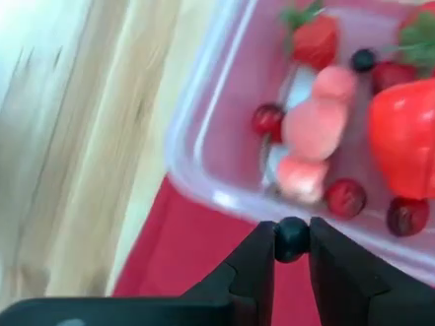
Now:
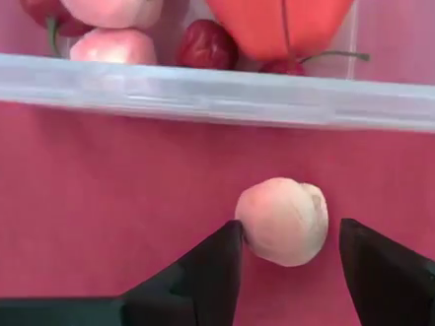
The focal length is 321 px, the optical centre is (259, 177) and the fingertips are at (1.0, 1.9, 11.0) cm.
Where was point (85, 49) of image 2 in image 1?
[288, 172]
